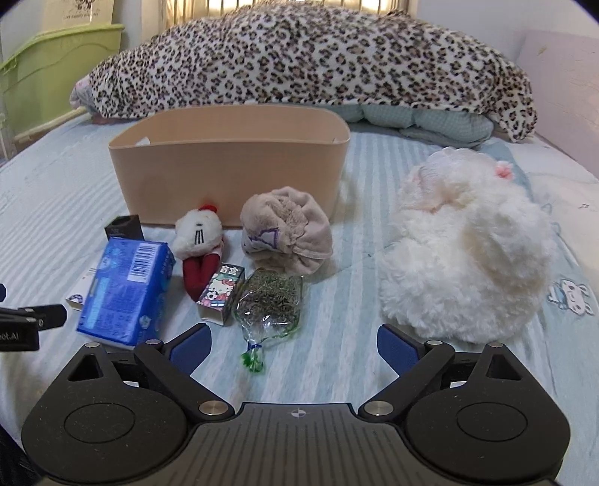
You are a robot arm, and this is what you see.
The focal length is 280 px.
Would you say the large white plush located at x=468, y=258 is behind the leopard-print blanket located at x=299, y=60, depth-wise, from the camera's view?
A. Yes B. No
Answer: B
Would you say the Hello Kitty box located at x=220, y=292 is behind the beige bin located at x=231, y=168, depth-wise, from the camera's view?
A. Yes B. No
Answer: B
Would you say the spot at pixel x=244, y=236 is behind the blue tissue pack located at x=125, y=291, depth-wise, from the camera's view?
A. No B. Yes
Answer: B
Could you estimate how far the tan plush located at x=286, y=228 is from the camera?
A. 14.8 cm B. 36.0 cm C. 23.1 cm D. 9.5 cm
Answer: C
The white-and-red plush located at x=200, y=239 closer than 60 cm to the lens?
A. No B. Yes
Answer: B
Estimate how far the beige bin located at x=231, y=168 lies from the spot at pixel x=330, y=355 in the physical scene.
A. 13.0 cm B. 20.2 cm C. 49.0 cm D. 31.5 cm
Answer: B
